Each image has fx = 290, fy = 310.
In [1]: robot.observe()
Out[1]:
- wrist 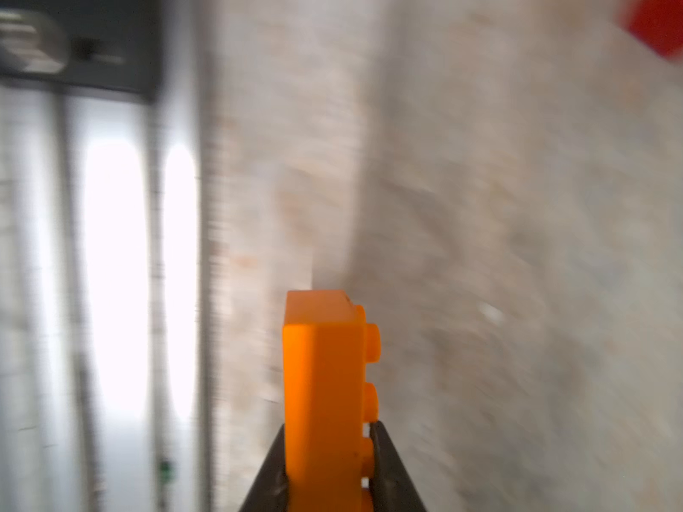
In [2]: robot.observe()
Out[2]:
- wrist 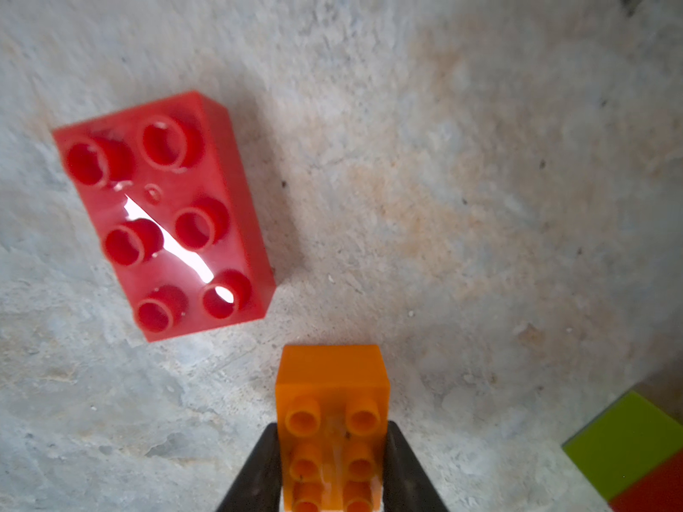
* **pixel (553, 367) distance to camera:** 102 millimetres
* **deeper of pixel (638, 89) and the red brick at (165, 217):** pixel (638, 89)
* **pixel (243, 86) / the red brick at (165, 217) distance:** 39 millimetres
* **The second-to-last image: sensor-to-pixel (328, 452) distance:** 61 millimetres
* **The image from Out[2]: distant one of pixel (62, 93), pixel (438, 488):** pixel (438, 488)
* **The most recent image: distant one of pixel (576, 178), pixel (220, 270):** pixel (576, 178)
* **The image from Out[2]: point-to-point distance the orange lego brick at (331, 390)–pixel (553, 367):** 81 millimetres
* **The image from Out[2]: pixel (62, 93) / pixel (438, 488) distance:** 177 millimetres
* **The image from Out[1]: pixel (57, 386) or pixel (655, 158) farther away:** pixel (655, 158)
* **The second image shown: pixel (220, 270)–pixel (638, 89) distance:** 117 millimetres
